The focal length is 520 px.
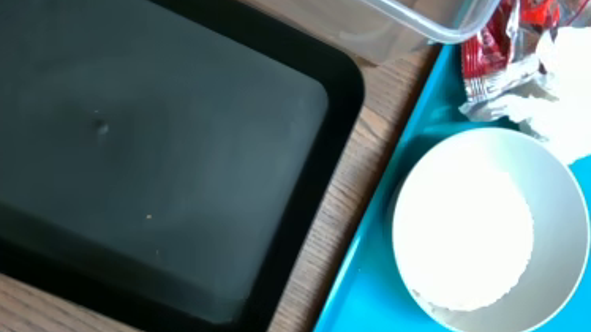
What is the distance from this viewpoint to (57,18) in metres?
0.302

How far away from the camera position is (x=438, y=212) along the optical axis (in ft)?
1.095

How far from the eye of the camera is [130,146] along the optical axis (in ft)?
1.006

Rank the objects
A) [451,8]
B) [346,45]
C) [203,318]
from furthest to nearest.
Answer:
[346,45] → [203,318] → [451,8]

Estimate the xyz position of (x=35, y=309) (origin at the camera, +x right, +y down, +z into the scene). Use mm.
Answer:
(-155, 86, 293)

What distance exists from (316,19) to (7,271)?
0.237 metres

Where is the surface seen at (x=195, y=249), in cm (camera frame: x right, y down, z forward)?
(-6.2, 5.1, 31.1)

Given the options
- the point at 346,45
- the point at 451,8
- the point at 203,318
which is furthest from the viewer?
the point at 346,45

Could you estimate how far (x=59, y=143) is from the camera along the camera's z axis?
29.9 centimetres

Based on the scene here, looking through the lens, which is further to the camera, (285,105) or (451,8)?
(285,105)

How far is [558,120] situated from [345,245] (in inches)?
5.96

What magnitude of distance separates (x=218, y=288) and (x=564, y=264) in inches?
8.24

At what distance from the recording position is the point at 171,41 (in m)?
0.315

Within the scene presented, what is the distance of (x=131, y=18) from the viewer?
0.311 m

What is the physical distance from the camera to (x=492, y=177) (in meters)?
0.341

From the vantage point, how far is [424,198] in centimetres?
33.2

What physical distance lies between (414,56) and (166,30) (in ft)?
0.533

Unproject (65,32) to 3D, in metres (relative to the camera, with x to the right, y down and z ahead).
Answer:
(-0.139, -0.081, 0.303)

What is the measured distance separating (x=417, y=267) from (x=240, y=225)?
115 mm

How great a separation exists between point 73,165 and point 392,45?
201mm

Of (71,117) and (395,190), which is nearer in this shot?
(71,117)

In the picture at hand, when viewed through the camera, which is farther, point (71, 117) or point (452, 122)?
point (452, 122)

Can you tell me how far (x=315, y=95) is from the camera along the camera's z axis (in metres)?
0.330
